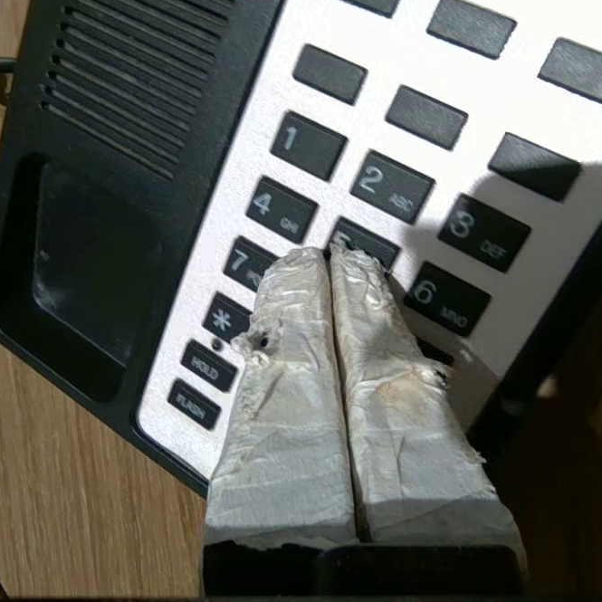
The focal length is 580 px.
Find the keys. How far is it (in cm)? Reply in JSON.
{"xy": [393, 186], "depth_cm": 11.1}
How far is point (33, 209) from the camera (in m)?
0.160
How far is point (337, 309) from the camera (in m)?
0.103
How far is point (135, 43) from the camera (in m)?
0.131
